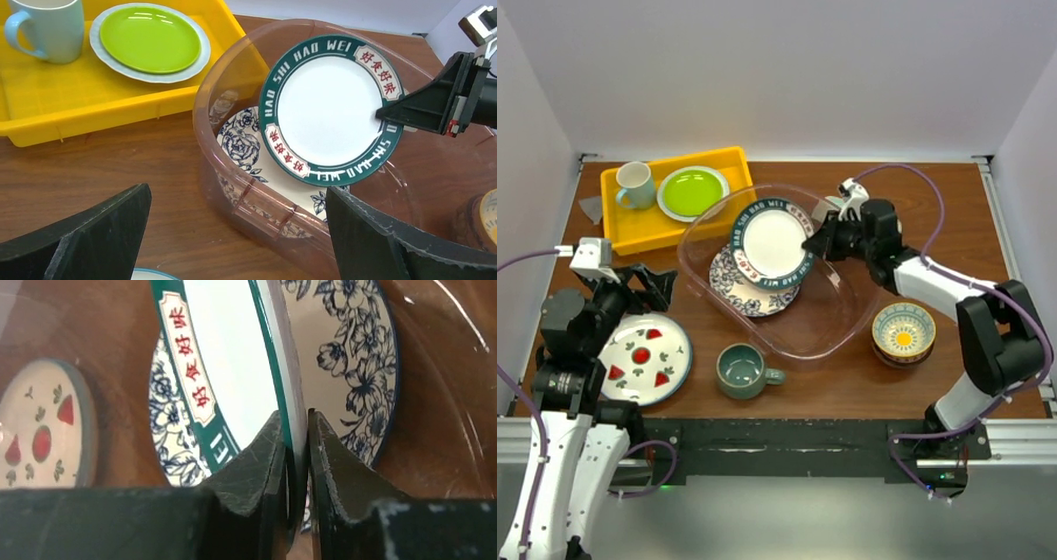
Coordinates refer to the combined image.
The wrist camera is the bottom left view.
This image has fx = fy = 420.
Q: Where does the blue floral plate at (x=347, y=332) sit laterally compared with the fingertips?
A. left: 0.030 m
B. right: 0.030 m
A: B.
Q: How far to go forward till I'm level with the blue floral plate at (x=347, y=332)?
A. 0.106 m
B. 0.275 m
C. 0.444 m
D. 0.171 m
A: A.
